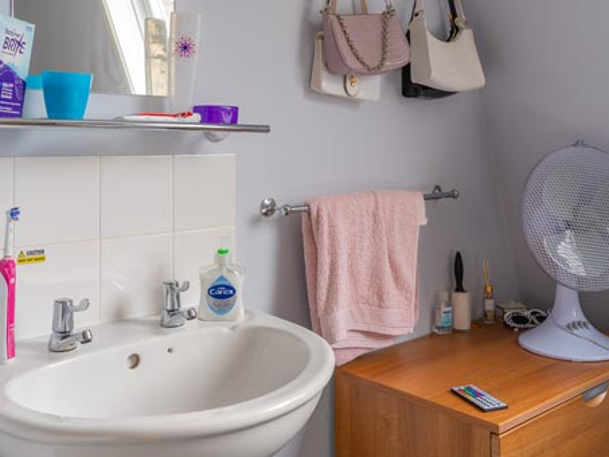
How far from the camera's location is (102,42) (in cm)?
133

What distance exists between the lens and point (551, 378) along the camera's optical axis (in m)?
1.68

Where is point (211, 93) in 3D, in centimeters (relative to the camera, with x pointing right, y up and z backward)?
(-20, 29, -147)

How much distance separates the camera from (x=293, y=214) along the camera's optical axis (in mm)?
1685

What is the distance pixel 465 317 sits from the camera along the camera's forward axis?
81.2 inches

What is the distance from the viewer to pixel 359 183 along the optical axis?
5.98ft

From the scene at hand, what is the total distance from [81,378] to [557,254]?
125 cm

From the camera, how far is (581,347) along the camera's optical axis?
6.08ft

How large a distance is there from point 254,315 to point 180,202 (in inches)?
11.2

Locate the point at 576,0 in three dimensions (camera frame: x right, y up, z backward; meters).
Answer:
(0.68, 0.57, -1.75)

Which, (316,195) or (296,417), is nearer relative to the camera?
(296,417)

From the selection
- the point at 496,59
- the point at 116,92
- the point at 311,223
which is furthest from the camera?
the point at 496,59

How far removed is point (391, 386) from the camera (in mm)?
1605

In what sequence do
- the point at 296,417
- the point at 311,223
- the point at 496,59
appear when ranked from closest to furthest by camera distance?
1. the point at 296,417
2. the point at 311,223
3. the point at 496,59

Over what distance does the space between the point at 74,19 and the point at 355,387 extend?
1029 millimetres

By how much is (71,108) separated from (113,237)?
0.30 meters

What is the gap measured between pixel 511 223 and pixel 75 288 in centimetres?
146

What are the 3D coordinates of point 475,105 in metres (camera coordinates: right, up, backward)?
(0.52, 0.38, -2.13)

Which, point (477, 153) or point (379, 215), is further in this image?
point (477, 153)

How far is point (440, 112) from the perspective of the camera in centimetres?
202

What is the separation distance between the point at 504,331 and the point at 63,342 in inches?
52.8

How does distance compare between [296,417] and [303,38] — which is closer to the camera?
[296,417]

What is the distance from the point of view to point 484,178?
7.24ft
